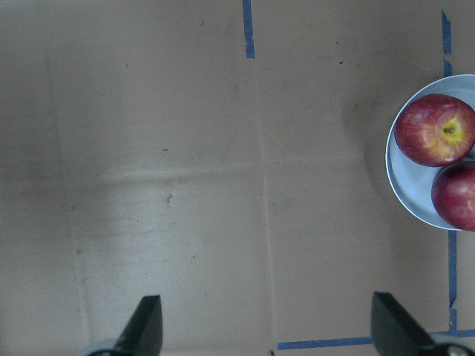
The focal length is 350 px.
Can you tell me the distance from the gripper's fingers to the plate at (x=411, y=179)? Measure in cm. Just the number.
32.6

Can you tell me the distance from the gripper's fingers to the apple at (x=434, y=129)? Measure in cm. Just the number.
28.7

